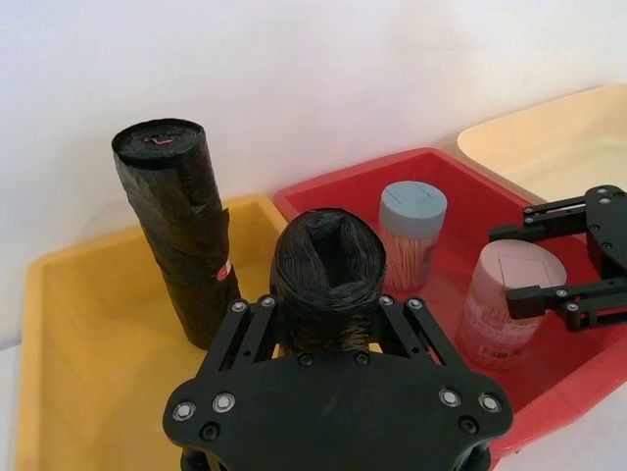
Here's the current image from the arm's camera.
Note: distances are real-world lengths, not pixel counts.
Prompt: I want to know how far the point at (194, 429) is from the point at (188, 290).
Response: Around 15.0cm.

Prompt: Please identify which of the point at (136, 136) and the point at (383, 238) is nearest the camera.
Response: The point at (136, 136).

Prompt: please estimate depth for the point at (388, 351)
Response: Around 14.3cm.

